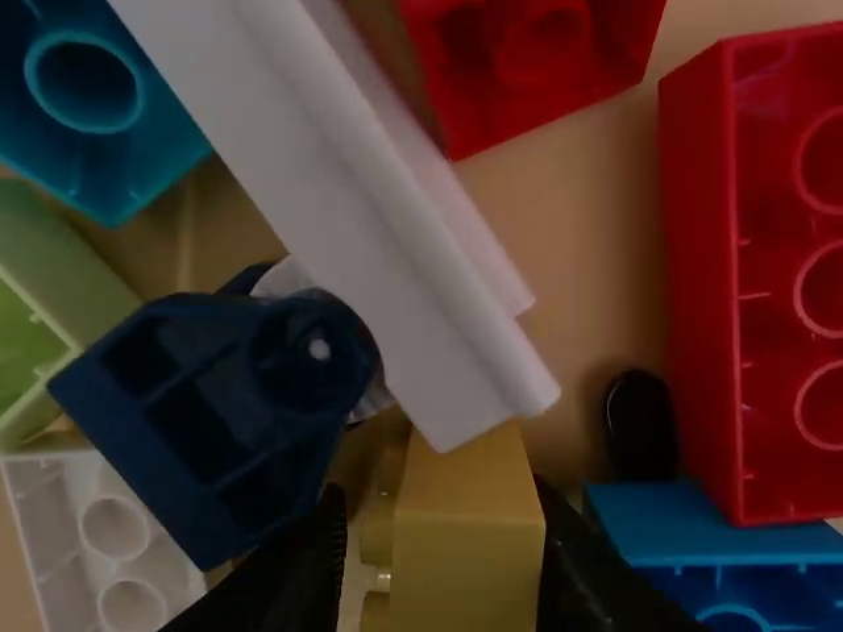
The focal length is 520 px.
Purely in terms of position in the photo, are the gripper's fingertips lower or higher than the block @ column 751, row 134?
lower

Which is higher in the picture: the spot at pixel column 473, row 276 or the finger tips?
the spot at pixel column 473, row 276

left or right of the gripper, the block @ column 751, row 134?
right

